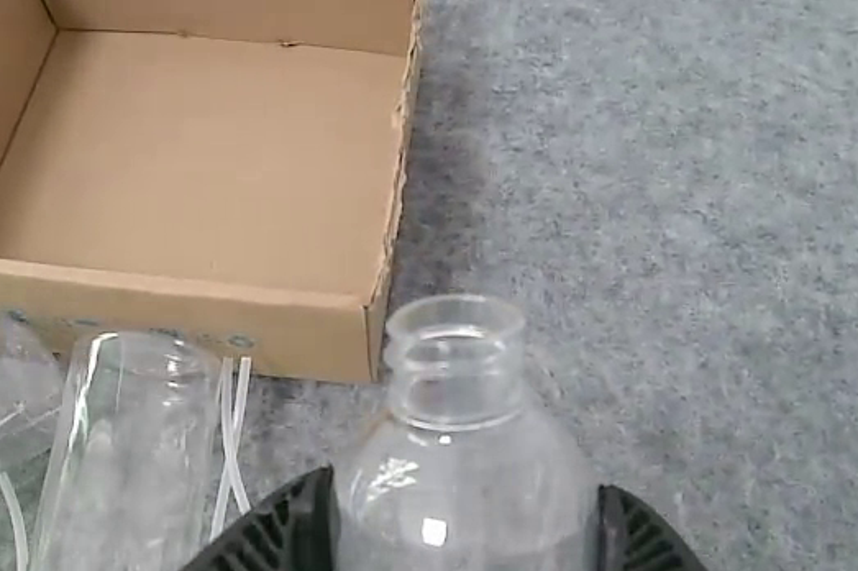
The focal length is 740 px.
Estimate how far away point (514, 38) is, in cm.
31.8
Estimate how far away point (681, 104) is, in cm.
30.3
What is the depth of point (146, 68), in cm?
30.3
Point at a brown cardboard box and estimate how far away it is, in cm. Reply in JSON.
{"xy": [127, 158], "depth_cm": 28.6}
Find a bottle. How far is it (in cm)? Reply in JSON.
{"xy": [465, 543], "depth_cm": 12.2}
